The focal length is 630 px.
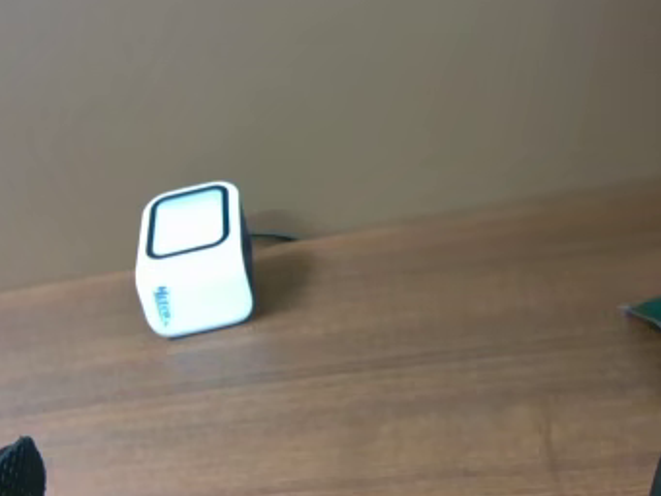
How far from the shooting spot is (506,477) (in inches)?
12.61

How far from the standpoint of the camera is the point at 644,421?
13.10 inches

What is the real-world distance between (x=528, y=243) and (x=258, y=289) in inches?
9.46

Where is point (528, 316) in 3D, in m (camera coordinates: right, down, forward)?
(0.140, 0.049, 0.441)

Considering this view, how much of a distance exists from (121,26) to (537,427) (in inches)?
18.90

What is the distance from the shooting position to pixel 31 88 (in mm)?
600

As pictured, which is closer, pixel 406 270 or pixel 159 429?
pixel 159 429

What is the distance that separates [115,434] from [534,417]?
271 mm

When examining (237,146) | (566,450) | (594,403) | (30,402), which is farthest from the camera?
(237,146)

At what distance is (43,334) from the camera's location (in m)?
0.584

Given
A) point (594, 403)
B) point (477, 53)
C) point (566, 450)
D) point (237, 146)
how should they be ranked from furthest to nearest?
point (237, 146), point (477, 53), point (594, 403), point (566, 450)

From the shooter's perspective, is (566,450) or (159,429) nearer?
(566,450)

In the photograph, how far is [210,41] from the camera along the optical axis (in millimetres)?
569

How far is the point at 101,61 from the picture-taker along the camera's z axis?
58.4cm

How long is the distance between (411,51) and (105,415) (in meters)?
0.391

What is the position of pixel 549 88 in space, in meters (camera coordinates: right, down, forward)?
(0.200, -0.146, 0.565)

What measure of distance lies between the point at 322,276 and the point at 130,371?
179 mm

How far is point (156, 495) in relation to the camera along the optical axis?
14.40 inches

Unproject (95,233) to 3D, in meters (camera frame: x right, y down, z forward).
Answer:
(-0.245, -0.015, 0.665)

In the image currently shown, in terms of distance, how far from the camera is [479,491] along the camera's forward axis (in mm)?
317

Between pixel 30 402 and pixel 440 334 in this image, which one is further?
pixel 30 402

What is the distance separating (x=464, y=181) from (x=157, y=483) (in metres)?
0.391

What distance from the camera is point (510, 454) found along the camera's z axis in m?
0.334
